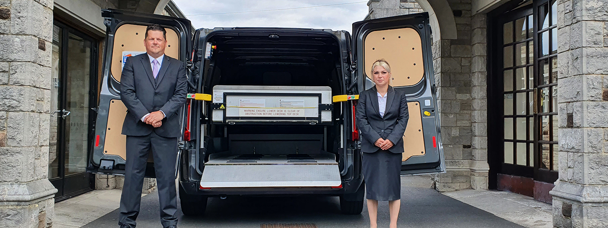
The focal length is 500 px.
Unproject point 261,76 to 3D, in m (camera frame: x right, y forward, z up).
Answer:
(-0.56, 6.59, 0.49)

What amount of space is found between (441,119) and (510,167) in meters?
1.20

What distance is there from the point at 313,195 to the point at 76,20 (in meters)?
3.96

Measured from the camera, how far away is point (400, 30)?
4798mm

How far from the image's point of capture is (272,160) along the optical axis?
16.8 feet

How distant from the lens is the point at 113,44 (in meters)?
4.58

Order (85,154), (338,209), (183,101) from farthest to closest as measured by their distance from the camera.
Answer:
(85,154) → (338,209) → (183,101)

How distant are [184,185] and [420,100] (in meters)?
2.32

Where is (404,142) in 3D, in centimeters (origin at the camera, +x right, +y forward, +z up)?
(93, 466, -26)

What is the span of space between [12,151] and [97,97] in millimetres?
3441

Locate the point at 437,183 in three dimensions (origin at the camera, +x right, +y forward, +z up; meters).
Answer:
(2.09, 7.93, -1.09)

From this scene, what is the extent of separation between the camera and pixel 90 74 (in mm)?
7147

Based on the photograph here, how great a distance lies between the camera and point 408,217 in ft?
17.6

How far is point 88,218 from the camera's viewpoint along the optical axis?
528cm

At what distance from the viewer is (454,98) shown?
7.82 m

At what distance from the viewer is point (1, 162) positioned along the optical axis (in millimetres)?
3636

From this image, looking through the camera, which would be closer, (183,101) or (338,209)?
(183,101)

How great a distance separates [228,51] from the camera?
5.73 metres

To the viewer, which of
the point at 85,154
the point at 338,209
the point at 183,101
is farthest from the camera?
the point at 85,154

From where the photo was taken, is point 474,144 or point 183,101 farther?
point 474,144

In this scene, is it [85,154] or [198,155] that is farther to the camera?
[85,154]

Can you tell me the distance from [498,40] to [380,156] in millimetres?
4480

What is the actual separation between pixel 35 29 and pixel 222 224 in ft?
7.89
